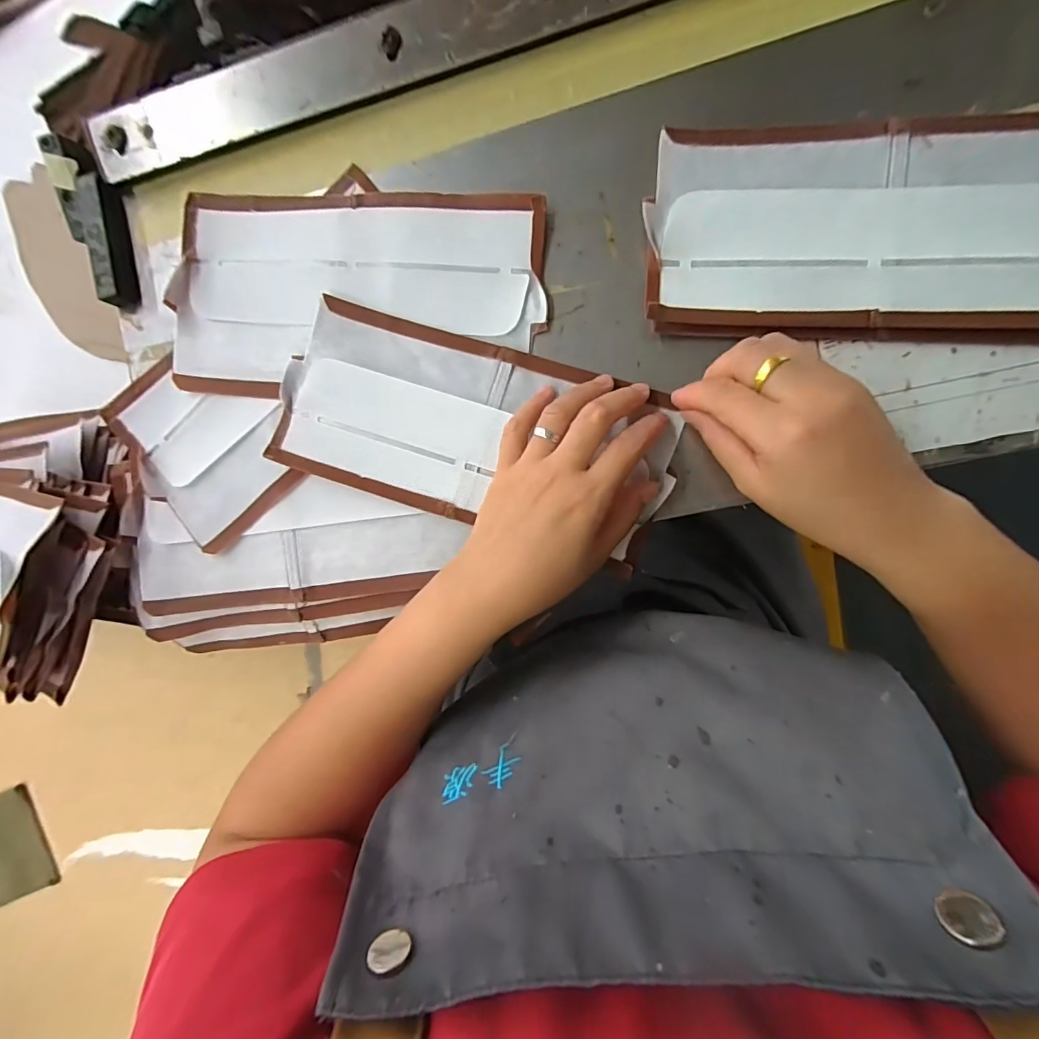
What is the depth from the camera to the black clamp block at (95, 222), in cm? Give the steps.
Edges: (63, 136), (130, 312)
True span across the line of sight ≈ 12.1 cm
Apparent span = √((130 - 63)² + (312 - 136)²) = 188 px
Focal length ≈ 470 px
Distance from the camera = focal length × true span / apparent span = 470 × 12.1 / 188 = 30.2 cm
